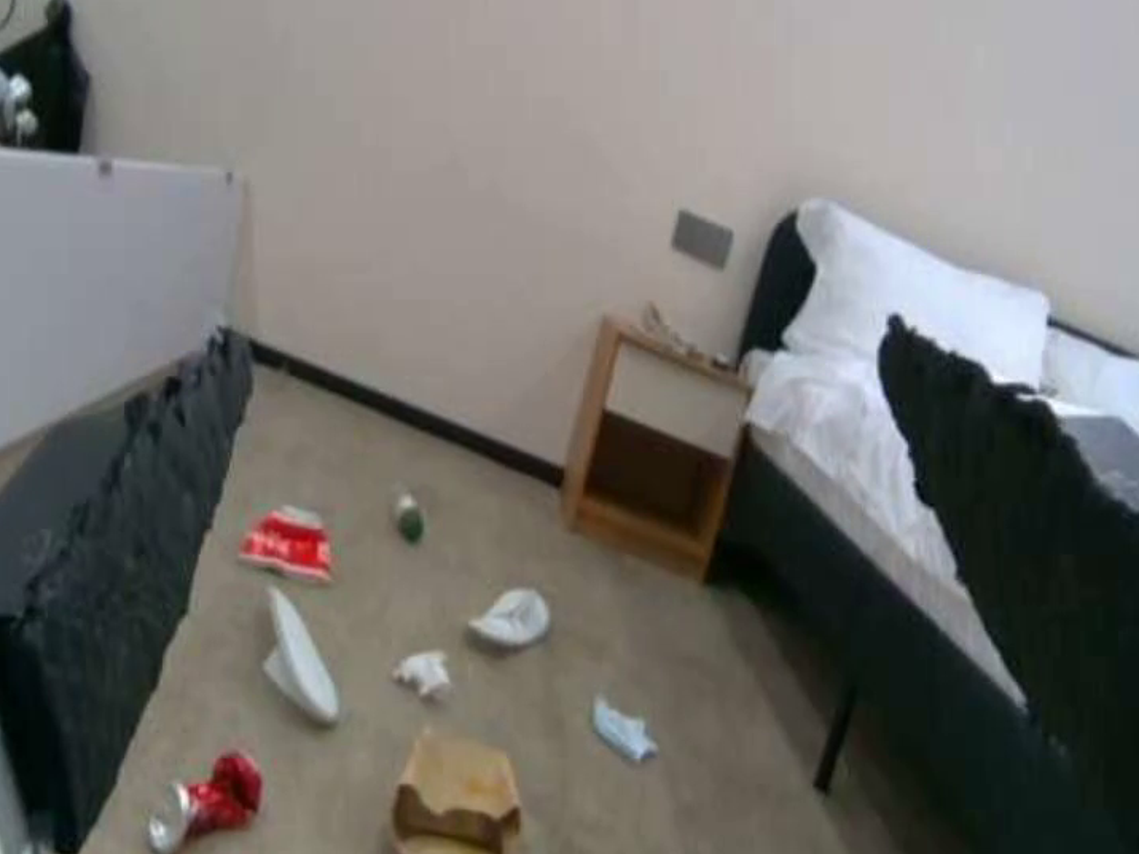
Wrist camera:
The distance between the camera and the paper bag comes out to 0.942 m.
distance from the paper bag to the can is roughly 0.292 m
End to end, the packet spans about 0.148 m.
